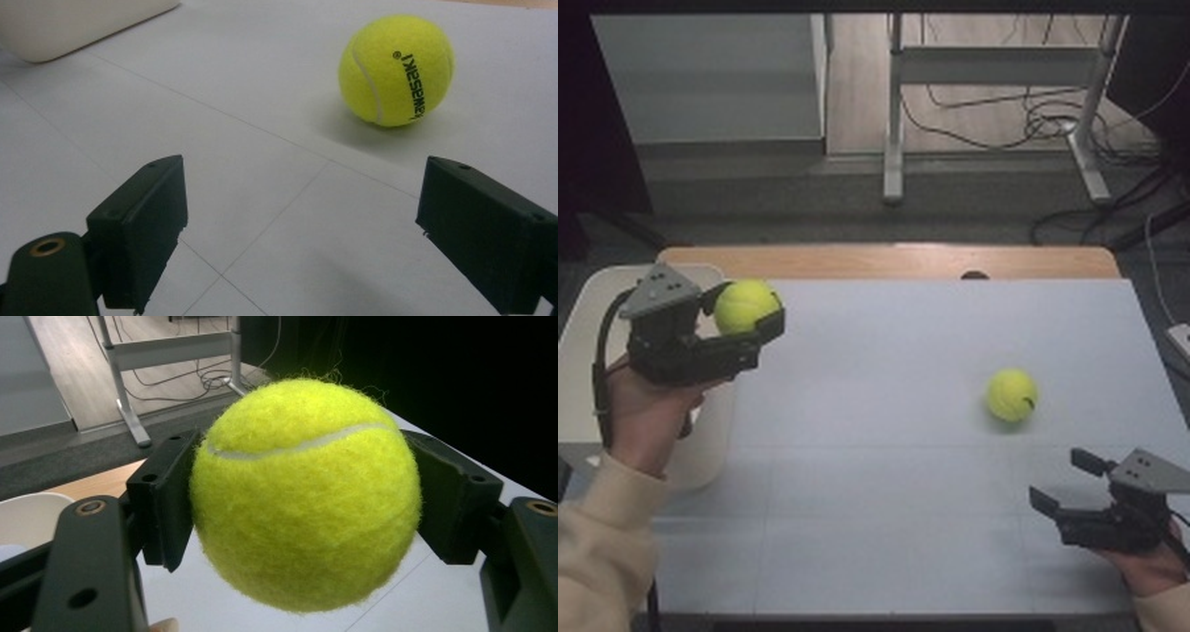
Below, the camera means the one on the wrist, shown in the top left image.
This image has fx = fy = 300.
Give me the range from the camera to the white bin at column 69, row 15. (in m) 0.341 m
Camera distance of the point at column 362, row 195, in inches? 6.5 in
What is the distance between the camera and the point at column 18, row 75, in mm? 336 mm
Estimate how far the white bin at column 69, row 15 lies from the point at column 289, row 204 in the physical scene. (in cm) 35.7 cm
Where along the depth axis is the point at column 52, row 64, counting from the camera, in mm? 351 mm
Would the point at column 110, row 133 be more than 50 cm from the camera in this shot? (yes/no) no
